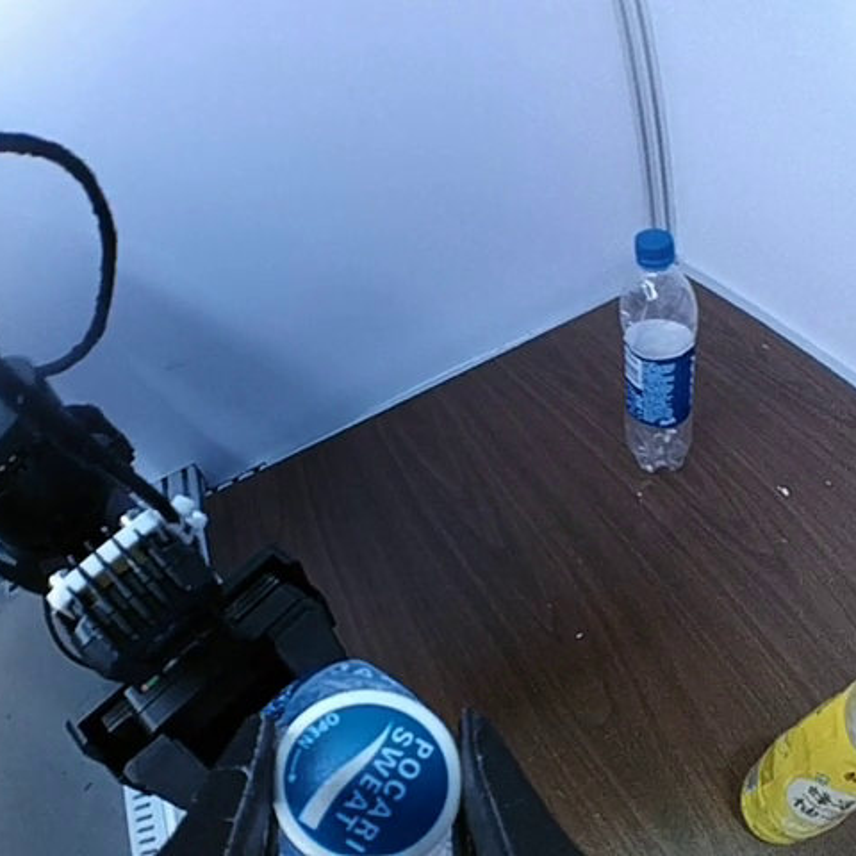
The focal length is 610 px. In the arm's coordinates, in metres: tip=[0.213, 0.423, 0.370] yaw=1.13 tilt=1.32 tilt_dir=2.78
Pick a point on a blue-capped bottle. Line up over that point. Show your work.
Blue-capped bottle: at (368, 767)
Going straight down, the gripper lands at: (363, 748)
Error right in the picture: about 0.005 m
Error up in the picture: about -0.009 m
Picture right, in the arm's axes = (cos(yaw), sin(yaw)) = (cos(1.13), sin(1.13)) = (0.427, 0.904)
Picture up, in the arm's axes = (-sin(yaw), cos(yaw)) = (-0.904, 0.427)
Move = error right * picture right + error up * picture up = 0.005 * (0.427, 0.904) + (-0.009) * (-0.904, 0.427) = (0.010, 0.001) m
New position = tip + move = (0.213, 0.423) + (0.010, 0.001) = (0.223, 0.424) m
Distance to move = sqrt(0.010^2 + 0.001^2) = 0.010 m
Lined up to begin with (within 0.02 m)? 0.010 < 0.02, so yes
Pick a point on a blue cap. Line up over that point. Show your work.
Blue cap: at (653, 241)
Going straight down, the gripper lands at: (363, 748)
Error right in the picture: about 0.189 m
Error up in the picture: about 0.344 m
Picture right, in the arm's axes = (cos(yaw), sin(yaw)) = (cos(1.13), sin(1.13)) = (0.427, 0.904)
Picture up, in the arm's axes = (-sin(yaw), cos(yaw)) = (-0.904, 0.427)
Move = error right * picture right + error up * picture up = 0.189 * (0.427, 0.904) + 0.344 * (-0.904, 0.427) = (-0.230, 0.318) m
New position = tip + move = (0.213, 0.423) + (-0.230, 0.318) = (-0.017, 0.741) m
Distance to move = sqrt((-0.230)^2 + 0.318^2) = 0.392 m
Lined up to begin with (within 0.02 m)? 0.392 >= 0.02, so no
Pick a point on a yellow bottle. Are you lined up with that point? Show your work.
Yellow bottle: at (812, 780)
Going straight down, the gripper lands at: (363, 748)
Error right in the picture: about 0.159 m
Error up in the picture: about 0.009 m, ignoring height (the point only appears below the landing spot because of the viewpoint)
Picture right, in the arm's axes = (cos(yaw), sin(yaw)) = (cos(1.13), sin(1.13)) = (0.427, 0.904)
Picture up, in the arm's axes = (-sin(yaw), cos(yaw)) = (-0.904, 0.427)
Move = error right * picture right + error up * picture up = 0.159 * (0.427, 0.904) + 0.009 * (-0.904, 0.427) = (0.060, 0.148) m
New position = tip + move = (0.213, 0.423) + (0.060, 0.148) = (0.273, 0.571) m
Distance to move = sqrt(0.060^2 + 0.148^2) = 0.160 m
Lined up (within 0.02 m)? 0.160 >= 0.02, so no
